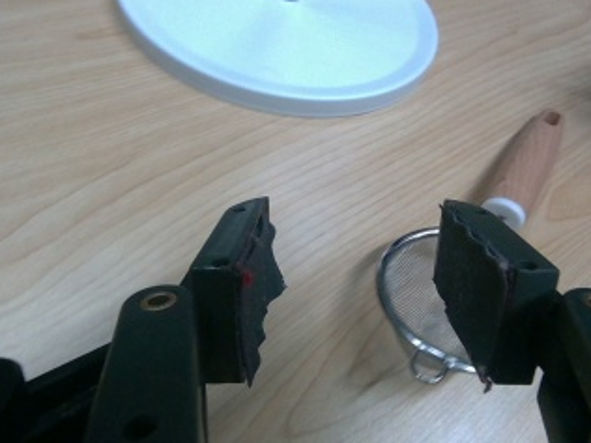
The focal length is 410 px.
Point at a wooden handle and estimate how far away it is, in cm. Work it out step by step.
Position in the image: (522, 171)
Edges: (503, 154), (546, 175)
Apparent size = √((546 - 503)² + (175 - 154)²) = 48 px
Actual size ≈ 2.4 cm
Distance = focal length × actual size / apparent size = 410 × 2.4 / 48 = 20.5 cm
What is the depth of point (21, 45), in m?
0.203
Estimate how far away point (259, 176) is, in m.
0.191
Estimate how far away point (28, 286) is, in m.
0.144
